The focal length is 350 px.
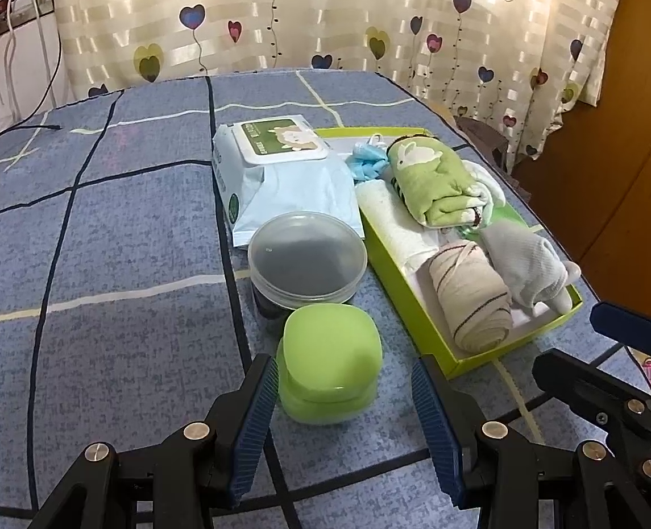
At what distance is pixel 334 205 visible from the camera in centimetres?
25.2

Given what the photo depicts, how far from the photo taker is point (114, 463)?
62 millimetres

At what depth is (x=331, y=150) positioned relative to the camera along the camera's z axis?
0.862 feet

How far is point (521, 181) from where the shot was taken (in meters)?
1.022

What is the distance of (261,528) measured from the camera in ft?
0.471

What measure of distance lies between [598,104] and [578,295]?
0.872 metres

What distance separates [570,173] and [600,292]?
38.0 centimetres

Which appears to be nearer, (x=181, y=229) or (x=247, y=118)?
(x=181, y=229)

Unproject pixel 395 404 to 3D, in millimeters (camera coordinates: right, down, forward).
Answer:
(43, 87, 203)

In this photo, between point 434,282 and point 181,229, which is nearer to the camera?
point 434,282

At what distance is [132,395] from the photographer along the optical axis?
0.604 ft

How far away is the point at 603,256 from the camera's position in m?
0.798

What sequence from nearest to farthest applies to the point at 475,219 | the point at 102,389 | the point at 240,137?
1. the point at 102,389
2. the point at 475,219
3. the point at 240,137

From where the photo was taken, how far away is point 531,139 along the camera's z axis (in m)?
0.874

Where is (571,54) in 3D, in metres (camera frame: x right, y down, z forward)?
(0.638, -0.565, 0.625)

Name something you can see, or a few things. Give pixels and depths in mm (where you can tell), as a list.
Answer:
- green towel (429, 179): 242 mm
- beige striped roll (474, 300): 213 mm
- clear-lidded round jar (307, 260)
- yellow-green tray (403, 290): 233 mm
- green lidded box (330, 362): 157 mm

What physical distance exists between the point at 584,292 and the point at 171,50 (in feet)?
2.321

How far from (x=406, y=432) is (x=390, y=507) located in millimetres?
48
